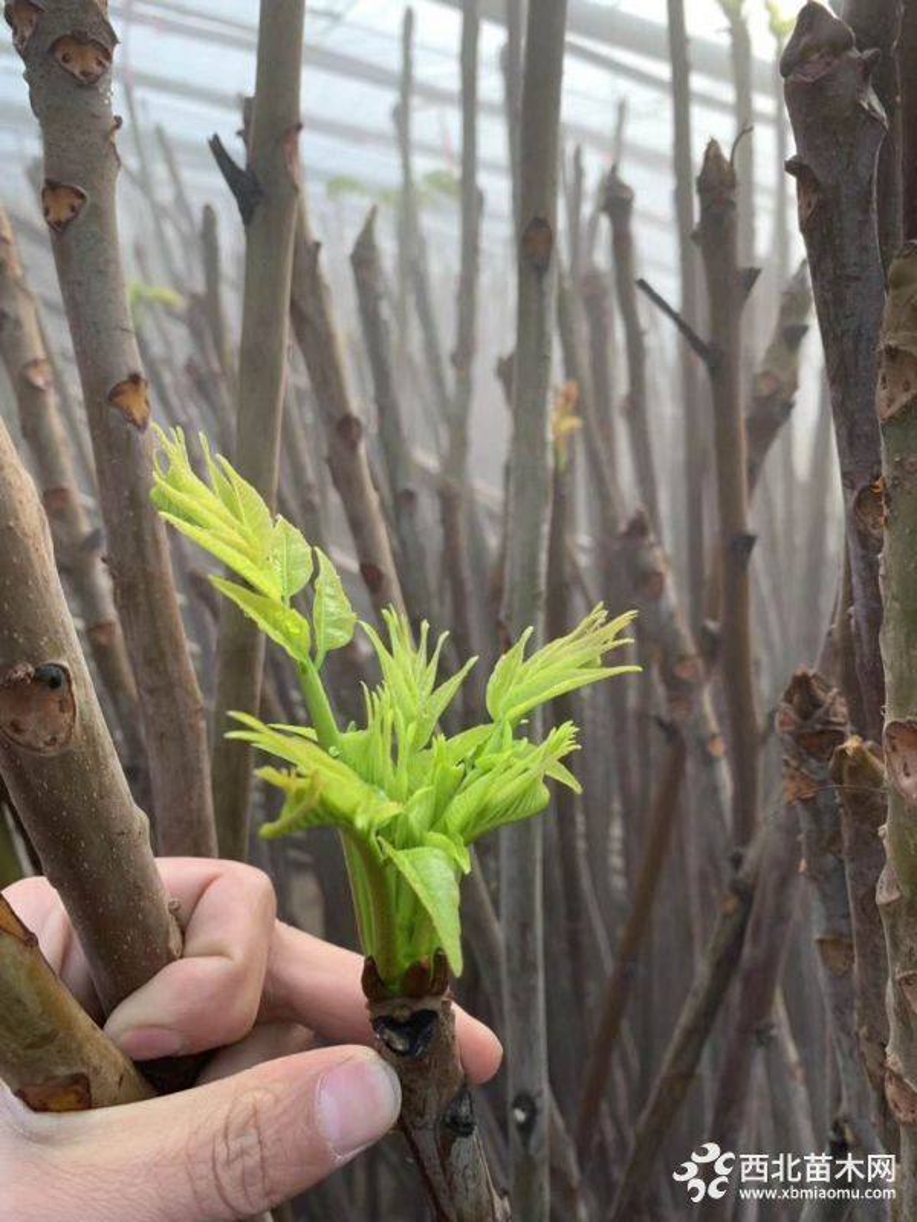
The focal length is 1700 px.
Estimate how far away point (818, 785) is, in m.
0.319
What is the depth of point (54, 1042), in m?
0.257
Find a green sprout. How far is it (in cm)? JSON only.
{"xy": [399, 737], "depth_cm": 25.5}
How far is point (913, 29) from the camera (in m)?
0.299
